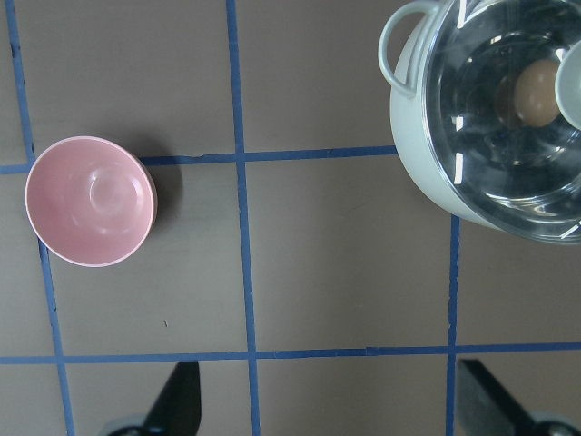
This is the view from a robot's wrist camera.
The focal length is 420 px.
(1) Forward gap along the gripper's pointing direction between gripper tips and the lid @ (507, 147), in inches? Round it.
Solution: 11 in.
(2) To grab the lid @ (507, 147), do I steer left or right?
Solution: Right.
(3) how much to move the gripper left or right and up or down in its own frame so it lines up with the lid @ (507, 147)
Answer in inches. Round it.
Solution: Right 8 in, up 4 in.
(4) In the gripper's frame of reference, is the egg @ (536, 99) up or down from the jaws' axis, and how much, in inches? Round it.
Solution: Up 6 in.
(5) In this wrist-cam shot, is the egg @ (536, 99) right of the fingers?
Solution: Yes.
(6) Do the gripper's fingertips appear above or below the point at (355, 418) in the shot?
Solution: Above.
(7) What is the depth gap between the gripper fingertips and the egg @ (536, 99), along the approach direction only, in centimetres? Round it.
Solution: 24 cm.
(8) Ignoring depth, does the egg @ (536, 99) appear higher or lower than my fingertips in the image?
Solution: Higher.
